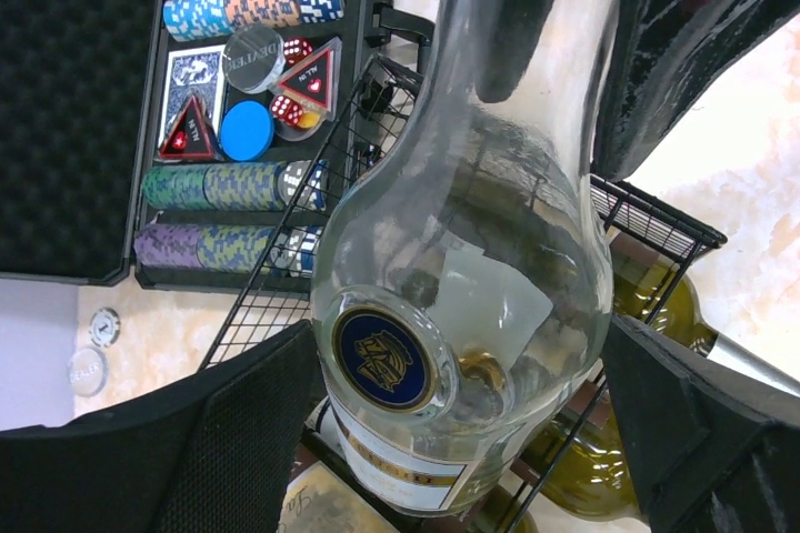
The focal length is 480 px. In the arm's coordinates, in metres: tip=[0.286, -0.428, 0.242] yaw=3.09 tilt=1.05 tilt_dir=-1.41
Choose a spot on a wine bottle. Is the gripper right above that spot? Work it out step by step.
Wine bottle: at (462, 278)
Spot straight below the gripper: (465, 328)
Gap right in the image ≈ 0.014 m
Gap up in the image ≈ 0.011 m
Image right, in the arm's axes = (cos(yaw), sin(yaw)) = (cos(3.09), sin(3.09)) = (-0.999, 0.052)
Image up, in the arm's axes = (-sin(yaw), cos(yaw)) = (-0.052, -0.999)
Move = gap right × image right + gap up × image up = 0.014 × (-0.999, 0.052) + 0.011 × (-0.052, -0.999) = (-0.015, -0.010) m
New position = tip + move = (0.286, -0.428) + (-0.015, -0.010) = (0.271, -0.438) m
Distance to move = √((-0.015)² + (-0.010)²) = 0.018 m
Lined up (within 0.02 m)? 0.018 < 0.02, so yes
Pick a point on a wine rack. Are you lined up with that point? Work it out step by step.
Wine rack: at (341, 163)
Spot straight below the gripper: (465, 328)
Gap right in the image ≈ -0.158 m
Gap up in the image ≈ 0.129 m
Image right, in the arm's axes = (cos(yaw), sin(yaw)) = (cos(3.09), sin(3.09)) = (-0.999, 0.052)
Image up, in the arm's axes = (-sin(yaw), cos(yaw)) = (-0.052, -0.999)
Move = gap right × image right + gap up × image up = -0.158 × (-0.999, 0.052) + 0.129 × (-0.052, -0.999) = (0.151, -0.137) m
New position = tip + move = (0.286, -0.428) + (0.151, -0.137) = (0.437, -0.565) m
Distance to move = √(0.151² + (-0.137)²) = 0.204 m
Lined up (within 0.02 m)? 0.204 ≥ 0.02, so no
